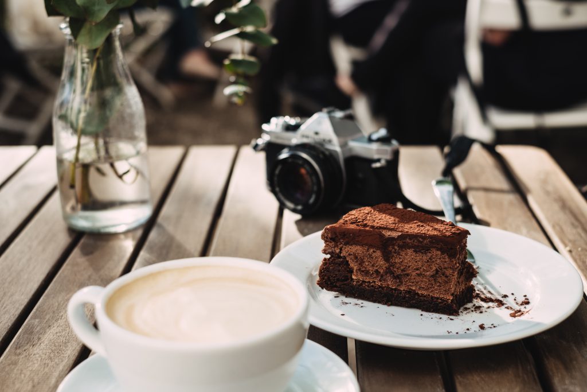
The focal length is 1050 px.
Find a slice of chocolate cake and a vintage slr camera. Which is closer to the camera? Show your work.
Slice of chocolate cake: at (397, 259), depth ≈ 75.6 cm
Vintage slr camera: at (328, 163), depth ≈ 92.0 cm
Depths: 75.6 < 92.0
Closer to the camera: slice of chocolate cake
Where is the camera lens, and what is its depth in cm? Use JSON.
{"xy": [306, 178], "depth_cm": 92.0}
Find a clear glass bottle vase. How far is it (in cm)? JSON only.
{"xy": [100, 139], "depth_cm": 87.9}
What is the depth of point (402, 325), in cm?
72.0
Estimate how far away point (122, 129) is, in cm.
88.5
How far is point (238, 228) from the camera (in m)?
0.90
